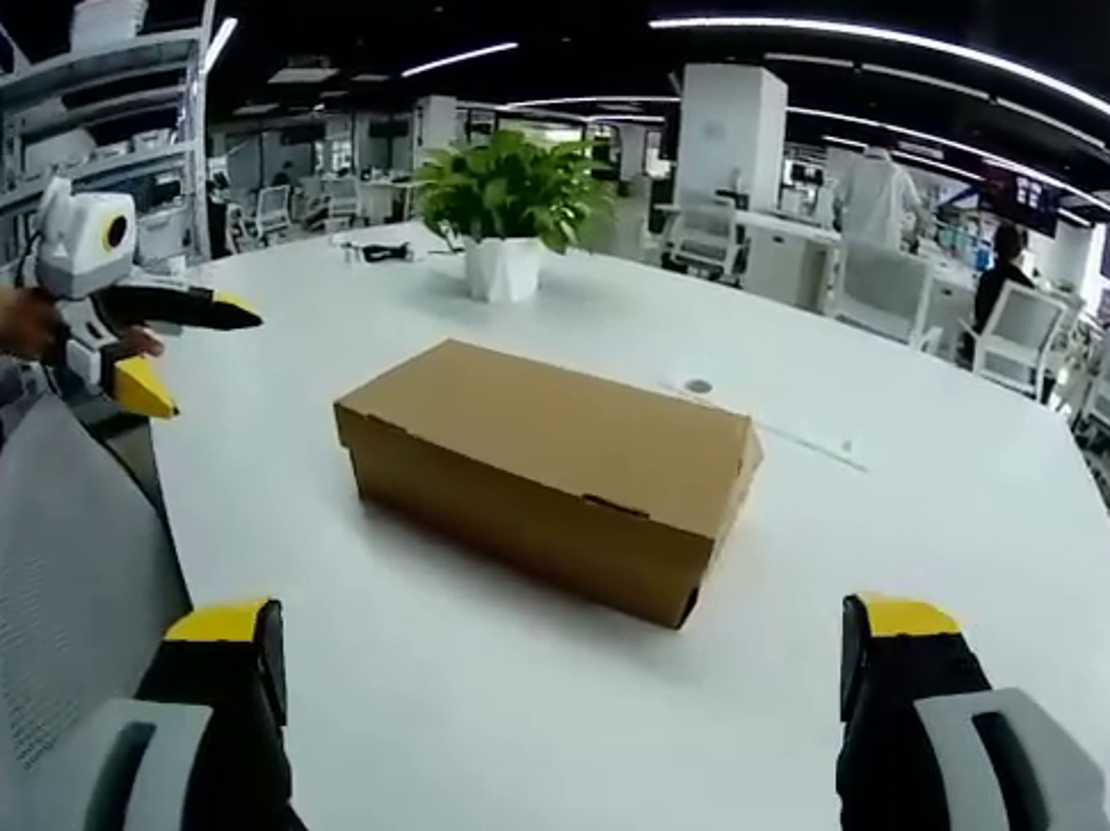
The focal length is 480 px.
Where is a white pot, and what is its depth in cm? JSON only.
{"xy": [501, 265], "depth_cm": 85.8}
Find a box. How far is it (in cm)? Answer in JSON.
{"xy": [601, 487], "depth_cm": 28.7}
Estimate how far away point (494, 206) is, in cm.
77.4
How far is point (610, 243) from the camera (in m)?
5.268
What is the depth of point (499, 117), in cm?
609.0
